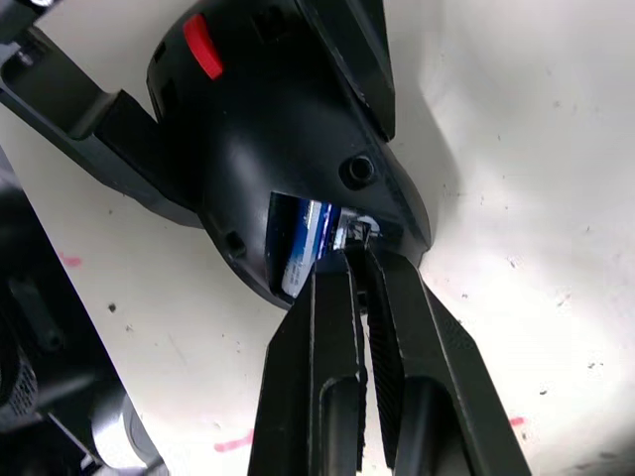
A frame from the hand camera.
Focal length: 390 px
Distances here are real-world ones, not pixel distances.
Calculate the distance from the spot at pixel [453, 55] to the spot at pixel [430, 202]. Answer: 4.3cm
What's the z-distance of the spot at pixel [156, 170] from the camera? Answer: 10.6cm
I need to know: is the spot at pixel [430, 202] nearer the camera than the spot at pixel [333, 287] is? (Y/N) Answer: N
